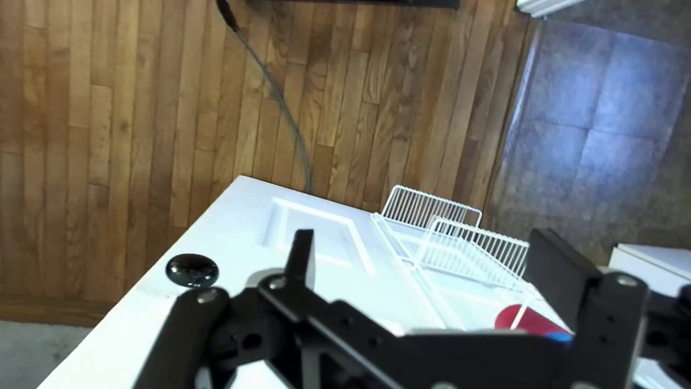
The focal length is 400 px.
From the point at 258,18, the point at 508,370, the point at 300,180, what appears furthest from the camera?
the point at 300,180

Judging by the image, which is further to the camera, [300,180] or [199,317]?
[300,180]

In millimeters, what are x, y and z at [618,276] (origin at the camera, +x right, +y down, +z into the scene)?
(81, 24, 119)

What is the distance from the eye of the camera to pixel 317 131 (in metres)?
1.196

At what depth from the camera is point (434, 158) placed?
1.256 metres

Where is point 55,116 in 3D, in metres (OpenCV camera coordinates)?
(-0.817, -0.224, 1.107)

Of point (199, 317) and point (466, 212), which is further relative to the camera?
point (466, 212)

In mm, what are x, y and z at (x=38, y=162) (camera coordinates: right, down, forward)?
(-886, -98, 1133)

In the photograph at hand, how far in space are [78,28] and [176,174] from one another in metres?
0.453

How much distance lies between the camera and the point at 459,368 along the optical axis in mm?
81

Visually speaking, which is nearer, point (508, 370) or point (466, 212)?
point (508, 370)

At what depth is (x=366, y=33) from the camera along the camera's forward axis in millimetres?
1138

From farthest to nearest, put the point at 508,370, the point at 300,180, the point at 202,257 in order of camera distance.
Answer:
the point at 300,180 → the point at 202,257 → the point at 508,370

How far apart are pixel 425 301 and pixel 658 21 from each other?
1.215 m

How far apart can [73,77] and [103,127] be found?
0.147 m

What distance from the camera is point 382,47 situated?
3.780 ft

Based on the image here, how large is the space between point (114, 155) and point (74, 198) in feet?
0.585

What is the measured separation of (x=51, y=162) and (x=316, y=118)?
0.770 m

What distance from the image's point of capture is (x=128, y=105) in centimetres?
112.0

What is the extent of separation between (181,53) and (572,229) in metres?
1.367

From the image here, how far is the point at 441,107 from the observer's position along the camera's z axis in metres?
1.216

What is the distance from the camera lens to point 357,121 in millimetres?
1200

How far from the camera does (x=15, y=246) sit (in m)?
1.186
